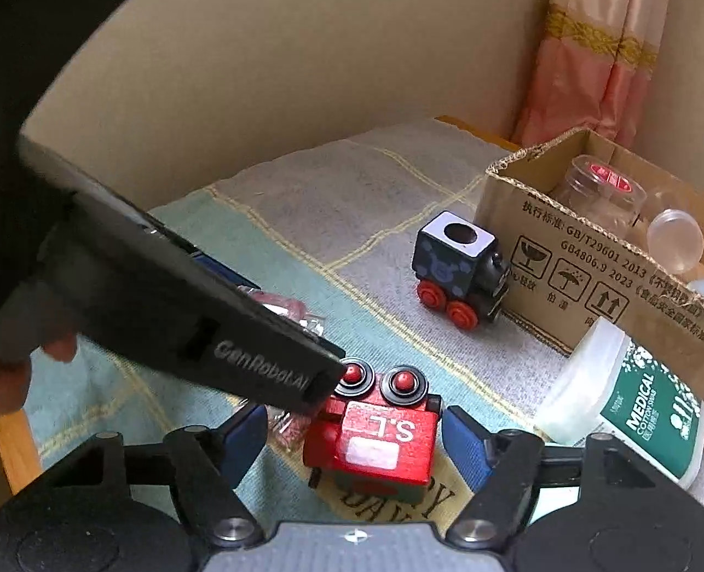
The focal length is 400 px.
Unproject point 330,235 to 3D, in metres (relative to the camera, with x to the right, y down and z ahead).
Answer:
(-0.014, -0.034, 0.272)

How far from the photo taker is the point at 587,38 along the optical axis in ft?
1.745

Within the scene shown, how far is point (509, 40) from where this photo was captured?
603 millimetres

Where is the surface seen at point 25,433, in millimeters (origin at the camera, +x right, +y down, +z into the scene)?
(-161, 68, 142)

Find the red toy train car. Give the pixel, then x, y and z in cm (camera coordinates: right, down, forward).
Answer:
(375, 443), at (0.8, 5.2, 12.9)

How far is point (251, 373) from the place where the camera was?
82 mm

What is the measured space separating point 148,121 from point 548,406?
1.174ft

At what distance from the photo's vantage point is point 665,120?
0.714m

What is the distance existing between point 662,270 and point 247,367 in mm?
185

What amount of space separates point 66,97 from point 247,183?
17.2 centimetres

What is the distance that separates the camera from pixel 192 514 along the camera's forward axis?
0.057m

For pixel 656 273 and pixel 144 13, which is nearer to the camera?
pixel 656 273

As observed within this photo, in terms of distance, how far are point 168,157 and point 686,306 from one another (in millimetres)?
400

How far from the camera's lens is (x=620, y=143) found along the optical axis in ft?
2.184

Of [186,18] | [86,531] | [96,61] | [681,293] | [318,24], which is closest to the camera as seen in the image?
[86,531]

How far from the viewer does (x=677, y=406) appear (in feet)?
0.457

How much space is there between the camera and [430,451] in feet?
0.419

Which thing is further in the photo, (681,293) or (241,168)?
(241,168)
